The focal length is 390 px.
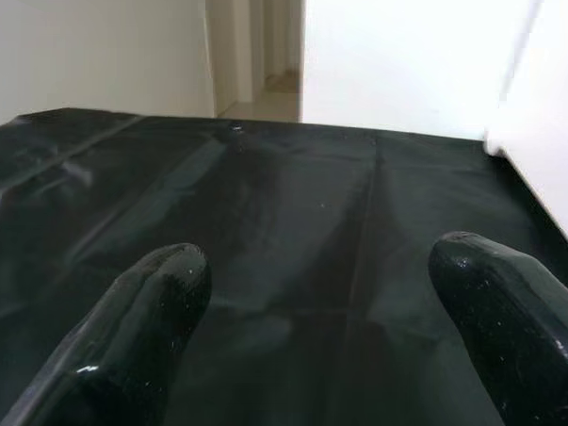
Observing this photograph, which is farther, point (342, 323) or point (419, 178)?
point (419, 178)

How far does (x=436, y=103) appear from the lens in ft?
1.63

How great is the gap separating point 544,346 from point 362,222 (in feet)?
0.91

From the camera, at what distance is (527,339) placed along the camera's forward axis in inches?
2.55

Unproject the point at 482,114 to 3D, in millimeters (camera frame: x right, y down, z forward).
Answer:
(259, -129, 494)

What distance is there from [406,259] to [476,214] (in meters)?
0.12

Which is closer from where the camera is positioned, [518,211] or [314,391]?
[314,391]

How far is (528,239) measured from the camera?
0.33 meters

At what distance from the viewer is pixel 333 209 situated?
0.35 m

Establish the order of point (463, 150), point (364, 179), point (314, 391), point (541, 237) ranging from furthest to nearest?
point (463, 150) → point (364, 179) → point (541, 237) → point (314, 391)

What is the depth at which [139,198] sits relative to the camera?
351 mm

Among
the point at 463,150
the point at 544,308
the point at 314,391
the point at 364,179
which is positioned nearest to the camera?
the point at 544,308

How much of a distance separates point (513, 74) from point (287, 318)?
1.395 feet

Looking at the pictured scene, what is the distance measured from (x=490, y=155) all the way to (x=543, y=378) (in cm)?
49.1

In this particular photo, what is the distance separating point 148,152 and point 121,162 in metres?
0.04

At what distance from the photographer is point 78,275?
10.27 inches

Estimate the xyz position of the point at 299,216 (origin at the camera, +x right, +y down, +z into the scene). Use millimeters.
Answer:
(13, 3, 340)

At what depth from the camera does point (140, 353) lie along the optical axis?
65 mm

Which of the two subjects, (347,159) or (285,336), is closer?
(285,336)

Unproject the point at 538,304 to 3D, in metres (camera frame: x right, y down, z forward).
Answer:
(0.044, 0.016, 0.065)

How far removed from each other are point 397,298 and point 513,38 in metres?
0.38

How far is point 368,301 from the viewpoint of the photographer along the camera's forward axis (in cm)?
25.5

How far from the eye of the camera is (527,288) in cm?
6.8
